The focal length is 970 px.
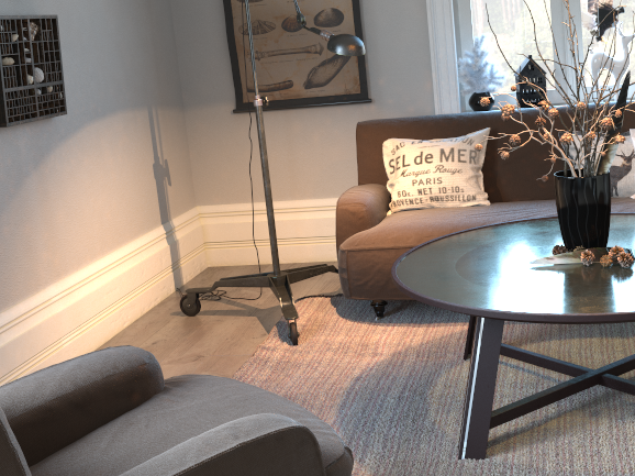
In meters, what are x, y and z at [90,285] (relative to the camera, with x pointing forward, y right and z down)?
(4.37, -1.00, 0.21)

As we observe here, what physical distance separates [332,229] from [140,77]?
1.34m

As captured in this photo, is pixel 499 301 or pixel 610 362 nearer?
pixel 499 301

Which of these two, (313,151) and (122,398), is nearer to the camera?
(122,398)

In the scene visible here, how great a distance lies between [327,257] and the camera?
5.51 meters

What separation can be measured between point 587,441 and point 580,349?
82 cm

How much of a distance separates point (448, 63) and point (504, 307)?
8.89 feet

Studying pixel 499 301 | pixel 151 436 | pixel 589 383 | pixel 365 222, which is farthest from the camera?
pixel 365 222

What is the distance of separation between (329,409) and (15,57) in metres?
1.81

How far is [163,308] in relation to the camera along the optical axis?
4913 mm

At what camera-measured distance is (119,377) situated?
2367mm

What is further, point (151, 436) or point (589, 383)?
point (589, 383)

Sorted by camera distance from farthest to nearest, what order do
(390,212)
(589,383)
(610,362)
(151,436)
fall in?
(390,212)
(610,362)
(589,383)
(151,436)

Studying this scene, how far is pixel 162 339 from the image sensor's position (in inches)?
174

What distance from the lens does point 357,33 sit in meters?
5.19

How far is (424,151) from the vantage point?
4490mm

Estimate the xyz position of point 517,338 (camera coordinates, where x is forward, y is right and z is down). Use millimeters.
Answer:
(3851, 797, 397)

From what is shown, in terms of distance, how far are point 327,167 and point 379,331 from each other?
61.4 inches

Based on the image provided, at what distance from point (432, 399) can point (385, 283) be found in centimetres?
88

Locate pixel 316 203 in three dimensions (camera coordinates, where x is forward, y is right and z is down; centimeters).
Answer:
(548, 0, -19)

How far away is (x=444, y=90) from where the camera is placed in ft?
16.9

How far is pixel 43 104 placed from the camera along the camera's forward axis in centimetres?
402

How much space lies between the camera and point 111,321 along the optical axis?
4.51m
